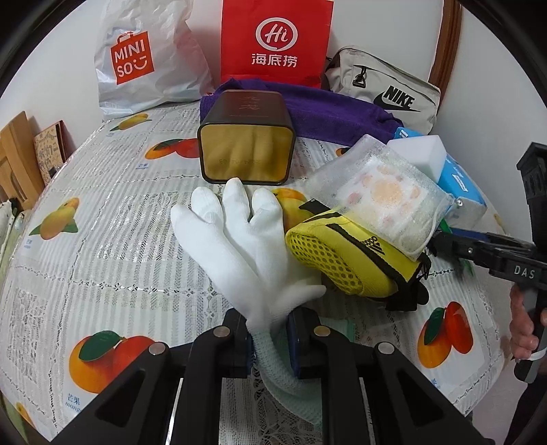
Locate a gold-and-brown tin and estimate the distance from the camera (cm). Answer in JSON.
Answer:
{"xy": [246, 147], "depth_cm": 16.3}

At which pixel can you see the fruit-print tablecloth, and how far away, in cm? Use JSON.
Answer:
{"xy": [103, 240], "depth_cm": 13.7}

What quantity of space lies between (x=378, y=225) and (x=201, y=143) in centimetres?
15.3

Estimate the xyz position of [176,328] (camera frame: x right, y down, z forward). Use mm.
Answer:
(-56, 54, 109)

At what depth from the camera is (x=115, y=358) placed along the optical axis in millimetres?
88

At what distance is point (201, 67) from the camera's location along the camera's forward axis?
30.7cm

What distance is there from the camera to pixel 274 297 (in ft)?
0.336

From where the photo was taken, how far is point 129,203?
16.5 centimetres

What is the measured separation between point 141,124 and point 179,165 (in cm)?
18.7

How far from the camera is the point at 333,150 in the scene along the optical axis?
26.0 cm

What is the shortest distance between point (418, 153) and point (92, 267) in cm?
32.8

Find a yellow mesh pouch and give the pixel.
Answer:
(345,253)

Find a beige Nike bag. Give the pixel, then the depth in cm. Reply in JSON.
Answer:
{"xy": [386, 89], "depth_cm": 35.3}

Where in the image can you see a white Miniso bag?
[137, 58]

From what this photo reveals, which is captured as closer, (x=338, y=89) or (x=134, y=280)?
(x=134, y=280)

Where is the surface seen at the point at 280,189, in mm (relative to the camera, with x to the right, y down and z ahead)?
(10, -45, 195)

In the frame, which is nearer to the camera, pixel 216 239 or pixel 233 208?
pixel 216 239

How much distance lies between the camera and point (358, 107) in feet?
1.263

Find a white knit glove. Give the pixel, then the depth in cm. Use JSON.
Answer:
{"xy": [236, 236], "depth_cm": 12.9}

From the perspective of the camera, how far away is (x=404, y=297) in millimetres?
117

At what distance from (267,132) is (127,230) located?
0.141 metres

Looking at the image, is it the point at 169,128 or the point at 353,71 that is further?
the point at 353,71

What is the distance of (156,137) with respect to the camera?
24.5 cm
